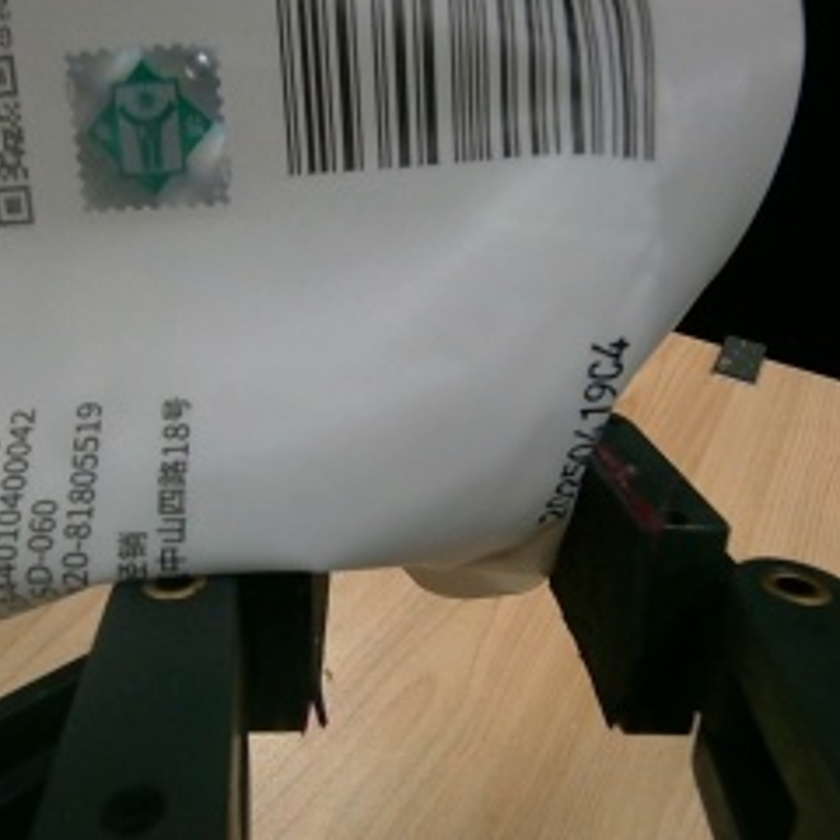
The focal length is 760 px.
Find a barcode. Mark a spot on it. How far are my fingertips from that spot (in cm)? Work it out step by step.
Where the fingertips would meet: pixel (429, 471), depth ≈ 11.4 cm
Barcode: pixel (428, 82), depth ≈ 6.4 cm
Forward = object depth − fingertip depth = 6.4 − 11.4 = -5.0 cm
Right of the fingertips ≈ -0.4 cm
Down from the fingertips ≈ -3.6 cm
Distance = √(forward² + right² + down²) = √((-5.0)² + (-0.4)² + (-3.6)²) = 6.2 cm
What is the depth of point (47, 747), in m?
0.066
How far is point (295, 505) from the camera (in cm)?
6.6
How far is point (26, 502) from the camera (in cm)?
6.5
